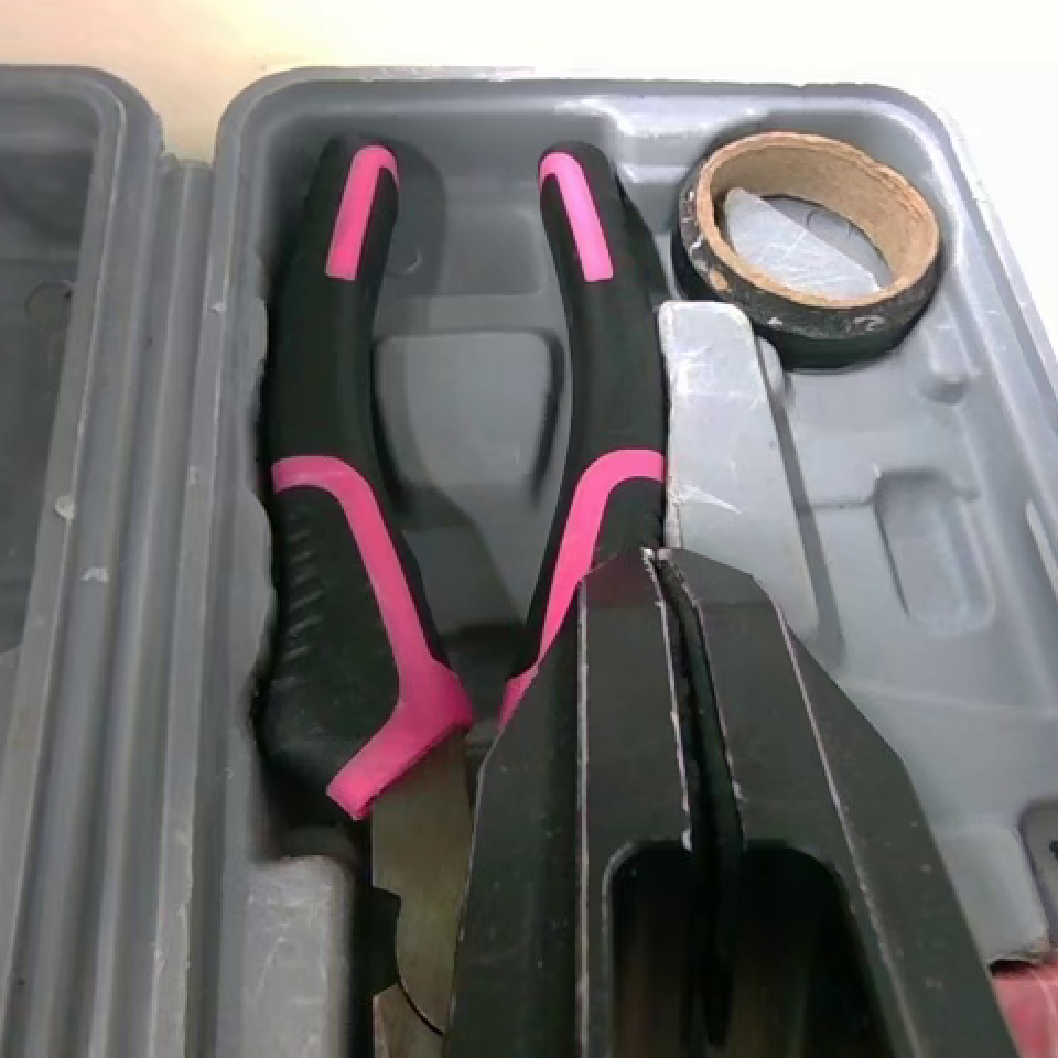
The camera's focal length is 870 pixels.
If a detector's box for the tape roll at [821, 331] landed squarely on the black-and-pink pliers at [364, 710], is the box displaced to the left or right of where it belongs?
left
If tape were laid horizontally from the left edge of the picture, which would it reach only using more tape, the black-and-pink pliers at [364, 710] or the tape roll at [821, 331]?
the tape roll
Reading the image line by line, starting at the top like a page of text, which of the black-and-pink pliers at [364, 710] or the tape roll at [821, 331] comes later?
the black-and-pink pliers
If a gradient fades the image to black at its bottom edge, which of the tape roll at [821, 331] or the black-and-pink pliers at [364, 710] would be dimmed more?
the black-and-pink pliers
